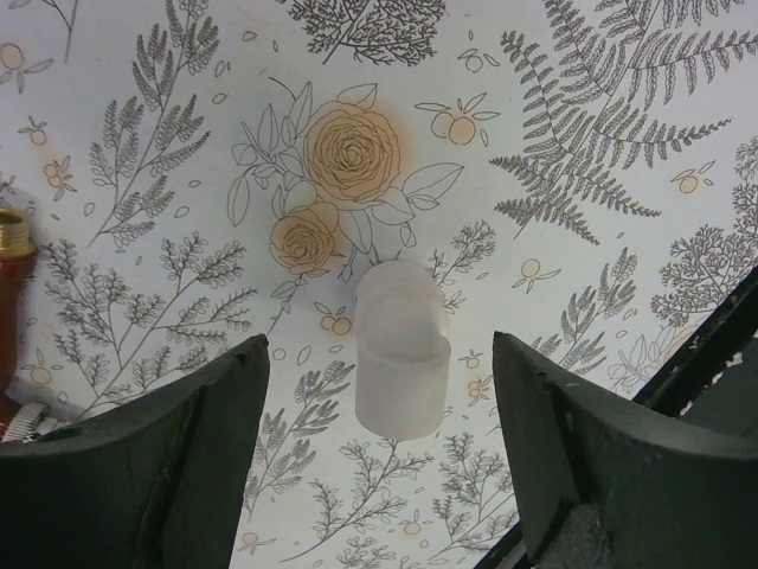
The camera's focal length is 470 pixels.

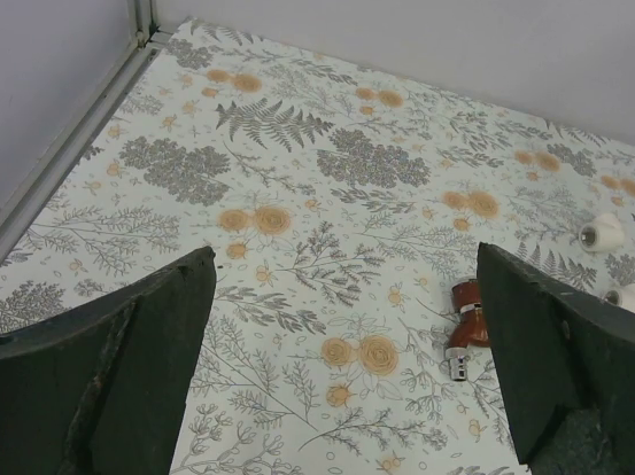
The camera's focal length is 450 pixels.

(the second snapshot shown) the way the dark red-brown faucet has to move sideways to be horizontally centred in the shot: left.
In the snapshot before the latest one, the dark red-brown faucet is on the left.
